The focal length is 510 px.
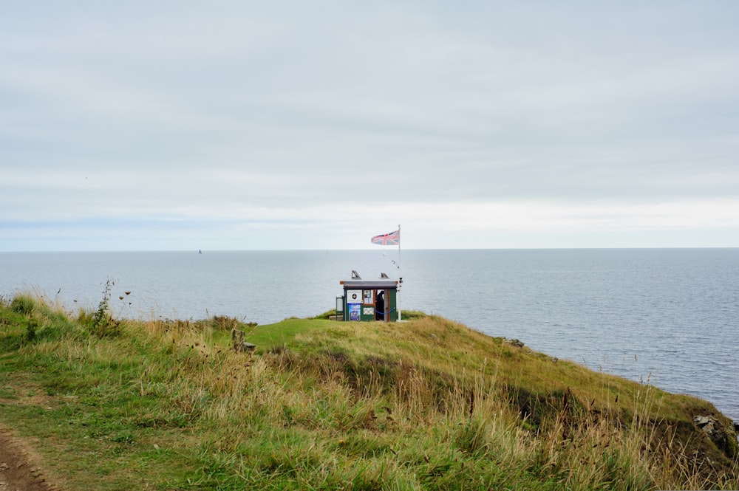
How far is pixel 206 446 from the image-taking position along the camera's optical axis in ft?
18.2

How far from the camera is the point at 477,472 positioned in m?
5.32

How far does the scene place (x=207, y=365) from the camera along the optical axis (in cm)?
870

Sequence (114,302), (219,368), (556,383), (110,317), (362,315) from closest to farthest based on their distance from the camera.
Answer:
(219,368) < (110,317) < (556,383) < (362,315) < (114,302)

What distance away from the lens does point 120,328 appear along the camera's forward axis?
434 inches

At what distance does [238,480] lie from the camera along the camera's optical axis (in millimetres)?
4844

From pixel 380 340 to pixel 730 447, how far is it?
616 inches

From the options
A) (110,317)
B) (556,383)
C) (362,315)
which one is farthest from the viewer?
(362,315)

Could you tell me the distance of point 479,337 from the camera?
2969cm

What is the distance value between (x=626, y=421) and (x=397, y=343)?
935 cm

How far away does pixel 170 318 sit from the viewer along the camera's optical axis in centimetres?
1392

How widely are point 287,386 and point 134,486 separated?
15.5ft

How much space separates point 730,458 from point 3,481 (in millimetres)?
24610

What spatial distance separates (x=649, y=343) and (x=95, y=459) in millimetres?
52889

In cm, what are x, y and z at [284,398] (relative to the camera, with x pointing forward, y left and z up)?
(729, 123, -220)

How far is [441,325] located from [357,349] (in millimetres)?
10586

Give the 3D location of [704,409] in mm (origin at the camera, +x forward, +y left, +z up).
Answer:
(23391, -15479, -7578)

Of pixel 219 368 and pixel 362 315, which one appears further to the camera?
pixel 362 315

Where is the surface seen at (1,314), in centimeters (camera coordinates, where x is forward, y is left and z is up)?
(1155, 839, -157)

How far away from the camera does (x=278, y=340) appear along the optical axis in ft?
61.5

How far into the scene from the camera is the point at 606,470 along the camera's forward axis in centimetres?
572

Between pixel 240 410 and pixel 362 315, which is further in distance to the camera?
pixel 362 315

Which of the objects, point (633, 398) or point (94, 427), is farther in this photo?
point (633, 398)
